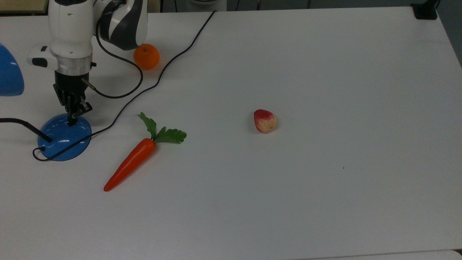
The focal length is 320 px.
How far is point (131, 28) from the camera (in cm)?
72.2
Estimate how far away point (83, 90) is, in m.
0.78
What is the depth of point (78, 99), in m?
0.79
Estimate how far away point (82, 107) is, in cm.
80.2
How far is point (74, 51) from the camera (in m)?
0.69
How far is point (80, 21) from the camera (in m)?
0.65
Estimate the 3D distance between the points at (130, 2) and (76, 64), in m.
0.18
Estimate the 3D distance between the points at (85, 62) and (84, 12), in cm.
11.9
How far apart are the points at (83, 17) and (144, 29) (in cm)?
13.9
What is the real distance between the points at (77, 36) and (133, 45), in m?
0.12
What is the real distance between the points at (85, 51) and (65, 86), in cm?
10.5
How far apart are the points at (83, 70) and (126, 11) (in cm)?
16.6
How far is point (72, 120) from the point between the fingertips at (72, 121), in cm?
1.6
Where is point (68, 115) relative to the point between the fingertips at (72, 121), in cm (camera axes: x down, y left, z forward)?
-1.5, -0.1, -2.4
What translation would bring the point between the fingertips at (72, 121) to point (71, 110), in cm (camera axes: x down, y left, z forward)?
-2.6, -2.1, -4.9
